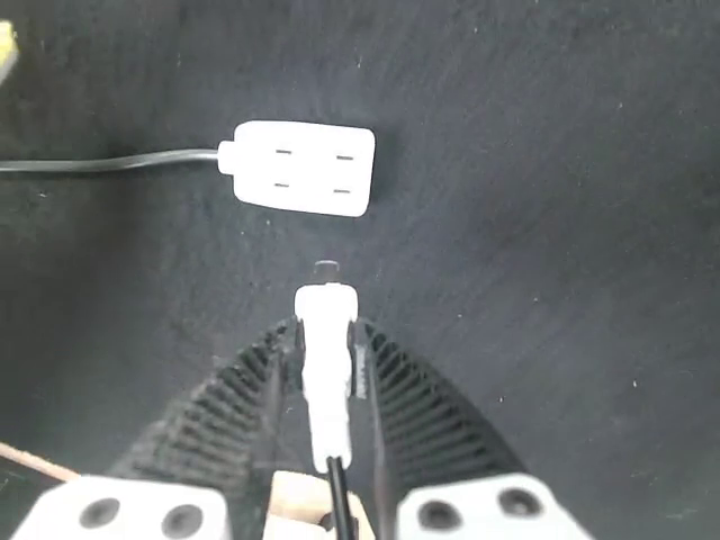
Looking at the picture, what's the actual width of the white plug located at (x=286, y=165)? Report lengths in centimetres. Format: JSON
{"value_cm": 3.0}
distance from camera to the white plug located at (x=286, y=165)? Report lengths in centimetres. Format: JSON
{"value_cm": 17.9}
